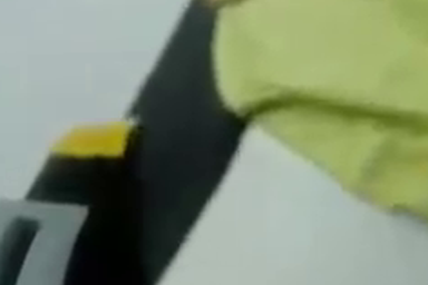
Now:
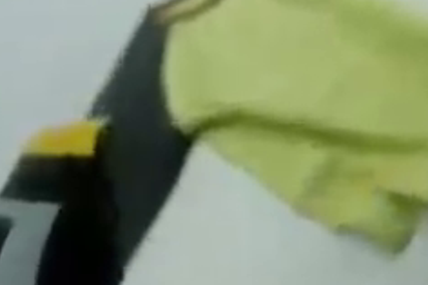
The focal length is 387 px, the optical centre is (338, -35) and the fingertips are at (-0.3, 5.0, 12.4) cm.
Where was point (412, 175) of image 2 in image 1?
out of view
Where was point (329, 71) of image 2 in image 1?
[383, 56]
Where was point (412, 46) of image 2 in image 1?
out of view
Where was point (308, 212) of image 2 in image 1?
[365, 193]
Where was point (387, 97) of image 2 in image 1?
out of view
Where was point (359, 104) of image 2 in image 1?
[415, 88]
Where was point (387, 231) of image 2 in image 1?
out of view
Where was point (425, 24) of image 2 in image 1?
out of view
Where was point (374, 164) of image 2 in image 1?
out of view
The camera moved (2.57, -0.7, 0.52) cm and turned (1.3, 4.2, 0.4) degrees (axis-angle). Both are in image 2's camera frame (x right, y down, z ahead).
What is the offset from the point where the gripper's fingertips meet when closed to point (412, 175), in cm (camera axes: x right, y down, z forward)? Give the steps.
Match in image 1: out of view, so can't triangulate
Estimated depth ≈ 25.7 cm
Right of the camera ≈ 5.6 cm
Down from the camera ≈ 15.8 cm
From the fingertips = (right, down, depth) - fingertips = (5.6, 15.8, 25.7) - (-0.3, 5.0, 12.4) = (5.9, 10.8, 13.3) cm
Is that point where the fingertips would close? no
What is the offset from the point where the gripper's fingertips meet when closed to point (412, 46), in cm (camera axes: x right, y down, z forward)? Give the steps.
Match in image 1: out of view, so can't triangulate
Estimated depth ≈ 36.5 cm
Right of the camera ≈ 7.2 cm
Down from the camera ≈ 7.8 cm
From the fingertips = (right, down, depth) - fingertips = (7.2, 7.8, 36.5) - (-0.3, 5.0, 12.4) = (7.5, 2.8, 24.1) cm
Is that point where the fingertips would close? no
